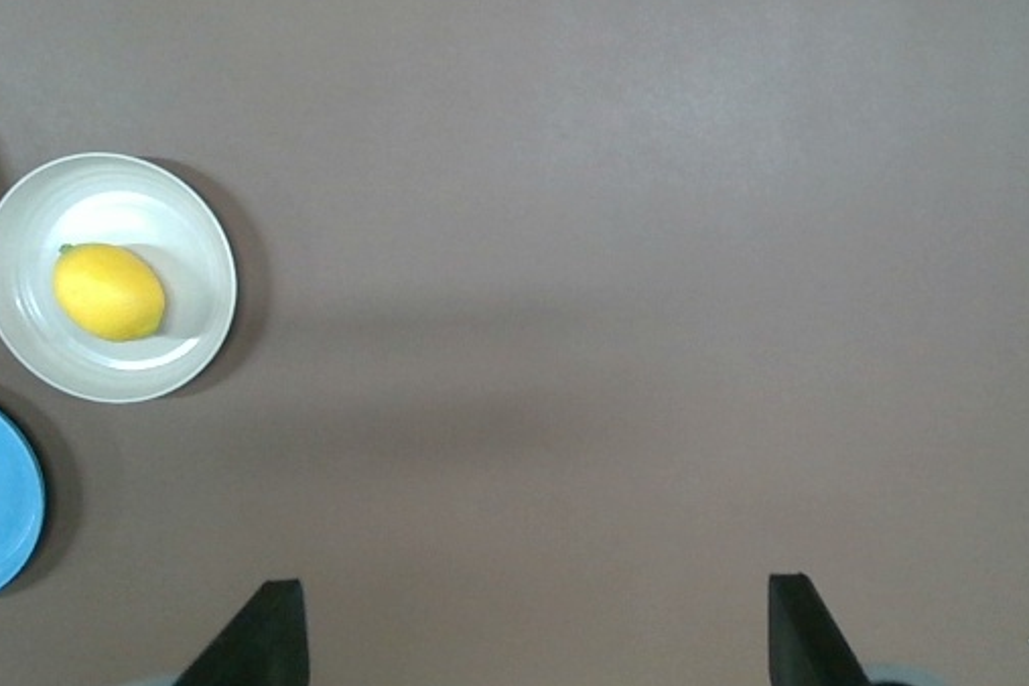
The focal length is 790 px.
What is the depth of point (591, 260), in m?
0.646
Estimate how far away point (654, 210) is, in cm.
64.1
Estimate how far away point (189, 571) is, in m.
0.677
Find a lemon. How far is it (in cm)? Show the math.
Position in the image: (112, 293)
Edge pixels: (109, 244), (109, 339)
Size in the image = 339 − 244 = 95 px
Actual size ≈ 7.3 cm
Distance = focal length × actual size ÷ size in the image = 790 × 7.3 ÷ 95 = 60.7 cm
